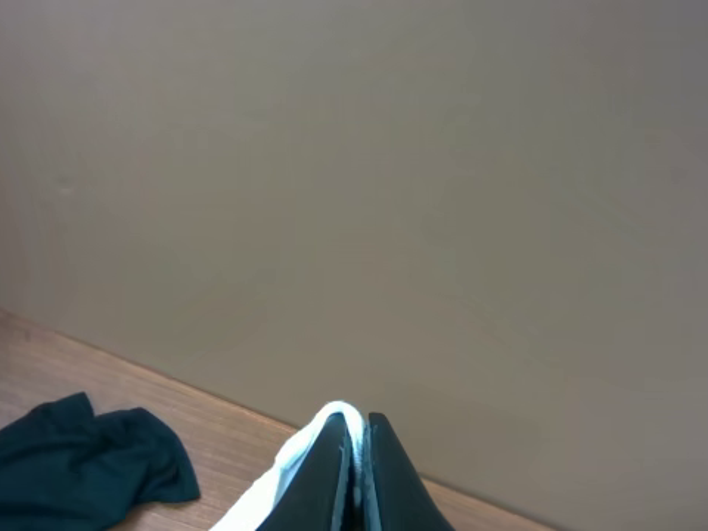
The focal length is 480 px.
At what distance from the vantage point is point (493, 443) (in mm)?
640

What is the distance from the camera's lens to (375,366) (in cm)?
61.2

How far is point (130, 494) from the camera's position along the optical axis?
0.52m

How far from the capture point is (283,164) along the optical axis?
1.638 feet

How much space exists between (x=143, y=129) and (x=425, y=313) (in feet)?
1.21

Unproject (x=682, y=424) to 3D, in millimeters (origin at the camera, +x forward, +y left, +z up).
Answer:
(567, -397, -192)

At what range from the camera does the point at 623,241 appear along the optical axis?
0.47 metres

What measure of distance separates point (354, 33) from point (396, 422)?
19.07 inches

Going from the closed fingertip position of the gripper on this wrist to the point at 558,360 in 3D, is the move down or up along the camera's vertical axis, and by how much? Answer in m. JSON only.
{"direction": "down", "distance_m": 0.078}

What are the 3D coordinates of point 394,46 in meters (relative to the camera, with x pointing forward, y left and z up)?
(0.423, -0.036, 0.194)

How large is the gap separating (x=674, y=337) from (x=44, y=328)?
81.7 centimetres

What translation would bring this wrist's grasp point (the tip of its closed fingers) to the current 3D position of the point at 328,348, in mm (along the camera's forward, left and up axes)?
(516, 34, -72)

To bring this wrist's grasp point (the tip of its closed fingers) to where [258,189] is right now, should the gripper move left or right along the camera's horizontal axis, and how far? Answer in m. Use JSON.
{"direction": "left", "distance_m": 0.103}

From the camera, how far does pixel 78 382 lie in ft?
2.11

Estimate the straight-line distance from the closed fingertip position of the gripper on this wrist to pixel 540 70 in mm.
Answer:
406

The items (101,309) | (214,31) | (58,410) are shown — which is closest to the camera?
(214,31)

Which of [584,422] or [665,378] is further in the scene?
[584,422]

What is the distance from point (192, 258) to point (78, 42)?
0.826 feet

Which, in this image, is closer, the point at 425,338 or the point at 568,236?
the point at 568,236

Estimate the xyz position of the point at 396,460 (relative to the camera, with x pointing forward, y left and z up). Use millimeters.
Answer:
(73, -6, -30)

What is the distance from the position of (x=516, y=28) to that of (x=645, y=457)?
1.796 feet

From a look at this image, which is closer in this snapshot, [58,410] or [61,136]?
[61,136]

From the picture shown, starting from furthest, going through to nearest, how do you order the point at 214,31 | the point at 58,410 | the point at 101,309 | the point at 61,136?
1. the point at 101,309
2. the point at 58,410
3. the point at 61,136
4. the point at 214,31

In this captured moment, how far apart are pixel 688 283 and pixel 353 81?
0.39 metres

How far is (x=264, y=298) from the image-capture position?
1.939 feet

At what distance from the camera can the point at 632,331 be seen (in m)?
0.52

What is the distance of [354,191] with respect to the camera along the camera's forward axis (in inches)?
19.60
